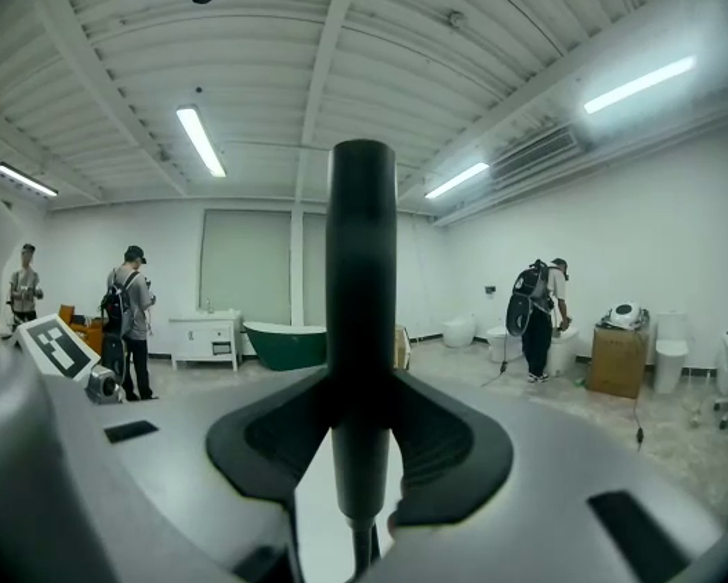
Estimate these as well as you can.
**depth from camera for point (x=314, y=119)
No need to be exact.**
5 ft

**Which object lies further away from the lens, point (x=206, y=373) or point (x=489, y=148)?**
point (x=206, y=373)

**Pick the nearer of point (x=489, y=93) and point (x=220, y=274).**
point (x=489, y=93)

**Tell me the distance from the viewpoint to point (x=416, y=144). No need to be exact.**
7 ft

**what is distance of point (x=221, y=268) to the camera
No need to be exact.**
11 ft

